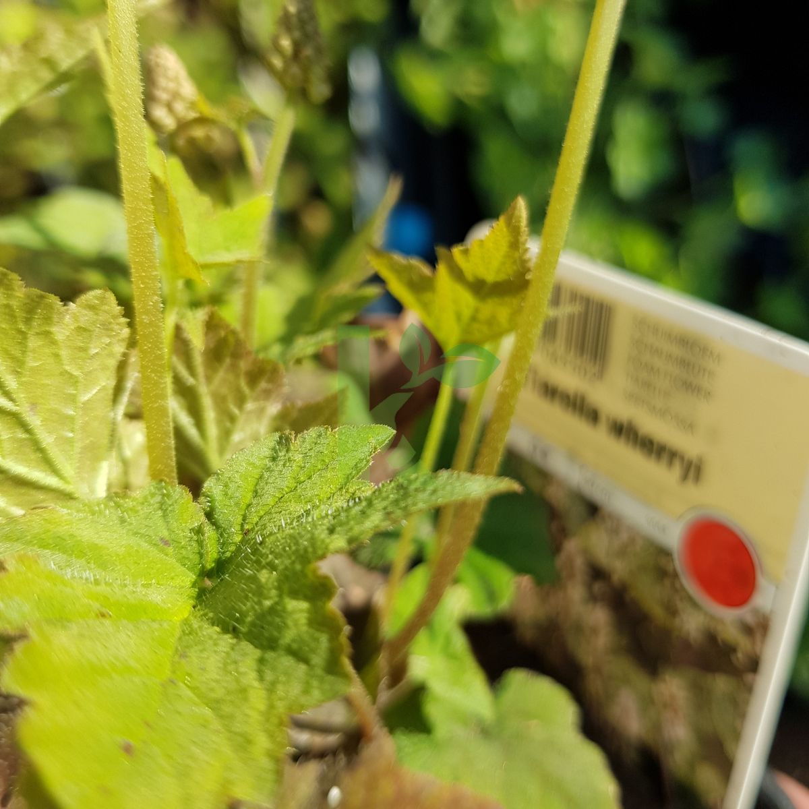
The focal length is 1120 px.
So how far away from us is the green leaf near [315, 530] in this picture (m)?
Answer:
Its depth is about 0.100 metres.
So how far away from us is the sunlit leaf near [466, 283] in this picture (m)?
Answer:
Its depth is about 0.119 metres.
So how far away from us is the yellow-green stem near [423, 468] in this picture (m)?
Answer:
Its depth is about 0.137 metres.
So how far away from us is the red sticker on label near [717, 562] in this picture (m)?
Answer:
Its depth is about 0.147 metres.
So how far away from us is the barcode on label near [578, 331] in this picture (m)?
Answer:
Its depth is about 0.157 metres.
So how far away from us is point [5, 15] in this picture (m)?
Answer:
Its depth is about 0.192 metres.
